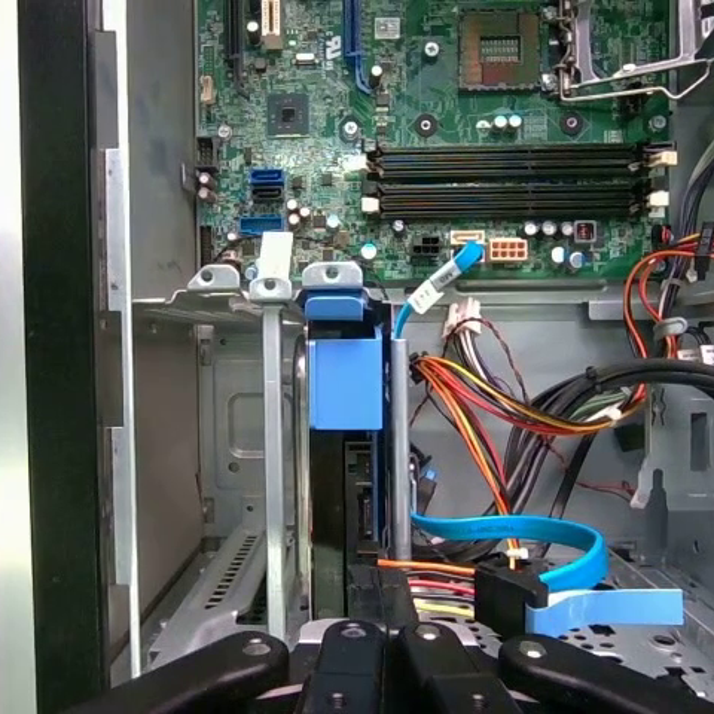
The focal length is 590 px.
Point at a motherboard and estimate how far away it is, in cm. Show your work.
Pixel: (394, 133)
Opposite edges: (198, 142), (668, 142)
Size in the image = 668 − 198 = 470 px
True size ≈ 23.6 cm
Distance from the camera = focal length × true size / size in the image = 590 × 23.6 / 470 = 29.6 cm
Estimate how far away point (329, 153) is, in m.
0.305
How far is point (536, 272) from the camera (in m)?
0.305
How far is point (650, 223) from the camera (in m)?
0.301
